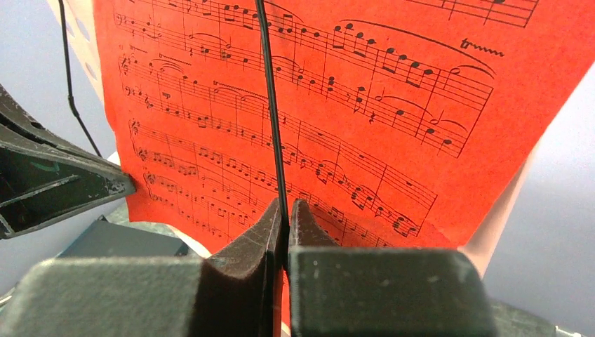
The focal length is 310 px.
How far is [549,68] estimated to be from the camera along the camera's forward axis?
0.276 ft

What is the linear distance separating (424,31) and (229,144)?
10.7 cm

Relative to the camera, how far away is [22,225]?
206mm

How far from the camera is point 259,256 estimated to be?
0.258ft

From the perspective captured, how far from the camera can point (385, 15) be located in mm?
99

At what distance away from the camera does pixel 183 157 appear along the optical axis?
18.6 centimetres

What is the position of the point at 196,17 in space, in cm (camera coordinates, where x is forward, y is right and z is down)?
(13.8, -4.9, -6.8)

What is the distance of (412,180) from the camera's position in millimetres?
116

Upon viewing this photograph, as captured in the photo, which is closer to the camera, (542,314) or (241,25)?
(241,25)

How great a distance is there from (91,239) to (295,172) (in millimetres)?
849

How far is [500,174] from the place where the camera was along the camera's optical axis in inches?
3.96

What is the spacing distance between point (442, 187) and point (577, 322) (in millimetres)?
706

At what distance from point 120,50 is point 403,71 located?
15.6 centimetres

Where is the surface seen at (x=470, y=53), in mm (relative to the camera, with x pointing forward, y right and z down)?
(91, 51, -35)

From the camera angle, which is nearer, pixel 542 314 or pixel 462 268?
pixel 462 268

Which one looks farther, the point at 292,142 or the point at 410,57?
the point at 292,142

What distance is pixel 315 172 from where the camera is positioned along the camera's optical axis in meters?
0.135

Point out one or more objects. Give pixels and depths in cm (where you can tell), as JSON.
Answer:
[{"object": "thin black wire", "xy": [272, 105]}, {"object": "red page", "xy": [351, 105], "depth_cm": 11.4}]
